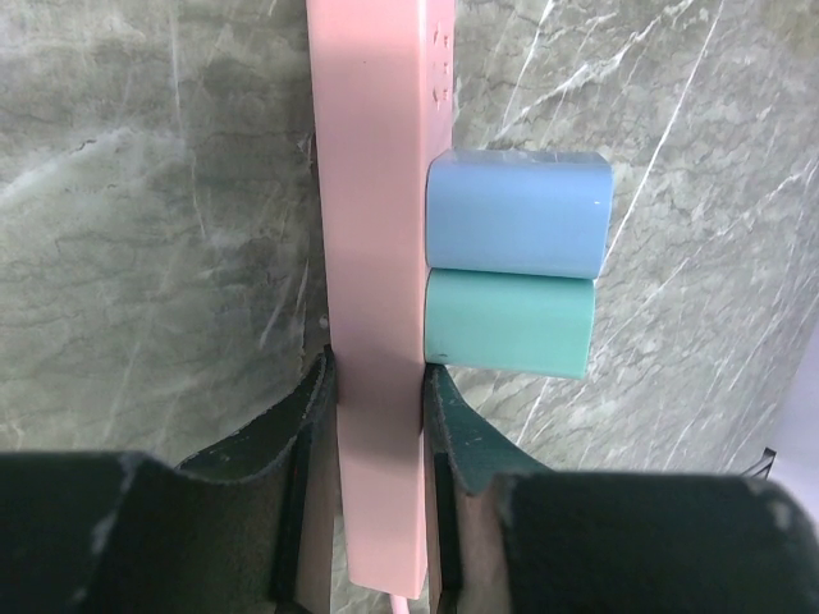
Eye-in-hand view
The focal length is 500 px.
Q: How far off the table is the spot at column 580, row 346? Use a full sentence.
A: Relative to the table, the height of the spot at column 580, row 346 is 7.6cm.
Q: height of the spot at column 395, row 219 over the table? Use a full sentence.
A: Relative to the table, the height of the spot at column 395, row 219 is 4.4cm.
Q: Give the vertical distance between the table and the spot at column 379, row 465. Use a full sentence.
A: Measured up from the table, the spot at column 379, row 465 is at 3.9cm.
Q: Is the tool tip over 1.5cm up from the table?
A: yes
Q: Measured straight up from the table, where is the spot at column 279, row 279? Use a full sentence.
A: Measured up from the table, the spot at column 279, row 279 is at 0.0cm.
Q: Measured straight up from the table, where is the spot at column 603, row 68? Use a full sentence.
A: Relative to the table, the height of the spot at column 603, row 68 is 0.0cm.
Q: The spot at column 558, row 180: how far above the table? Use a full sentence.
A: Measured up from the table, the spot at column 558, row 180 is at 6.7cm.
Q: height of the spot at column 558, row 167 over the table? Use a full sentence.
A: The spot at column 558, row 167 is 6.4cm above the table.
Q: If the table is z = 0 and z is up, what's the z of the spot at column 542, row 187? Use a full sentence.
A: The spot at column 542, row 187 is 6.5cm above the table.
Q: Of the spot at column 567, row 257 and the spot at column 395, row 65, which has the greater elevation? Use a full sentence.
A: The one that's higher is the spot at column 567, row 257.
